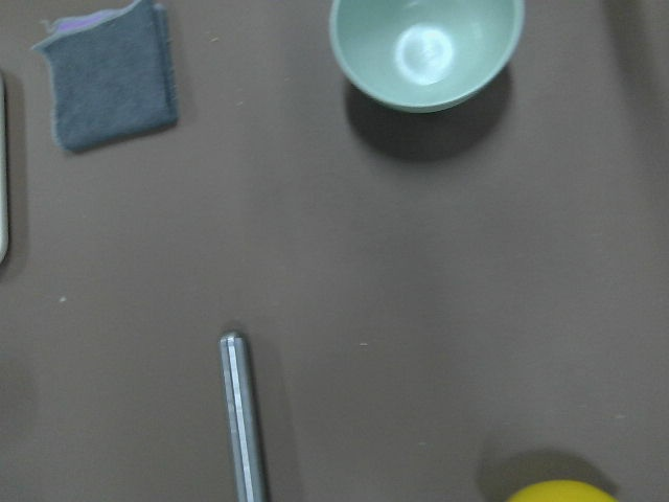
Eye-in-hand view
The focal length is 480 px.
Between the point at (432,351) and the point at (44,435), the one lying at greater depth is the point at (44,435).
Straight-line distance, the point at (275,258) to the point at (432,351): 15.0cm.
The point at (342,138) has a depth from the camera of 40.9cm.
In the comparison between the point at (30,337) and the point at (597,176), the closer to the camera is the point at (597,176).
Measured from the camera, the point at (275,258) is 41.1cm away.
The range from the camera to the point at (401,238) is 39.1cm.
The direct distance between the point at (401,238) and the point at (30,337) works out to 35.8cm.
